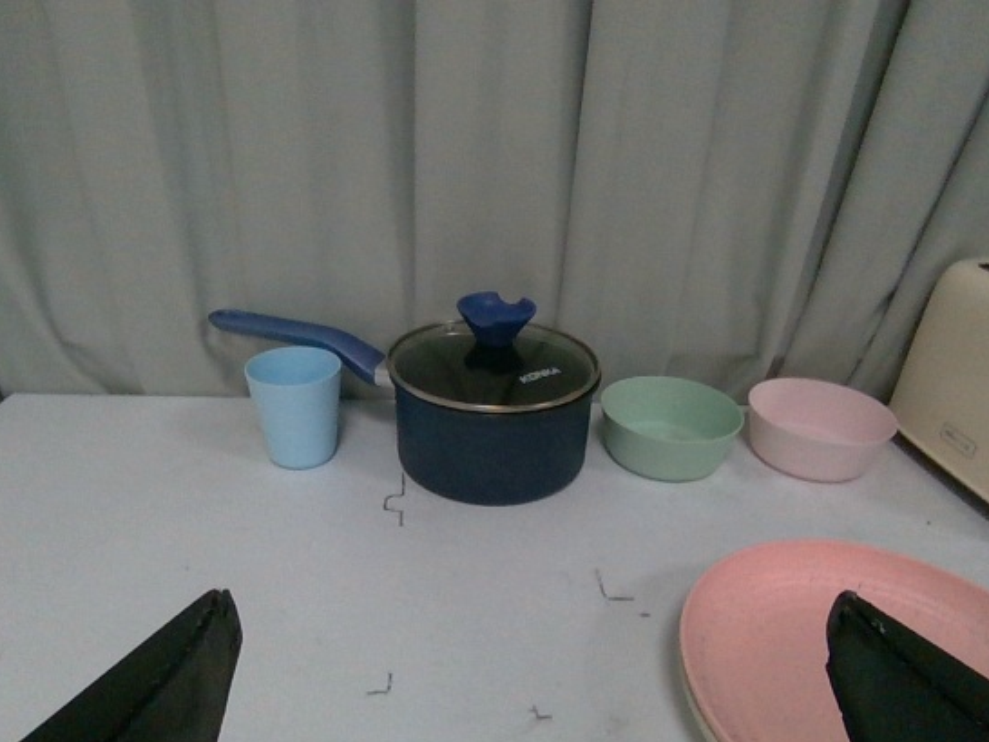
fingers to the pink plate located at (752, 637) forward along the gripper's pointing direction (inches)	9
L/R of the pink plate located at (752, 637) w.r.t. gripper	right
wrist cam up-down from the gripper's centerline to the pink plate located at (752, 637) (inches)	down: 10
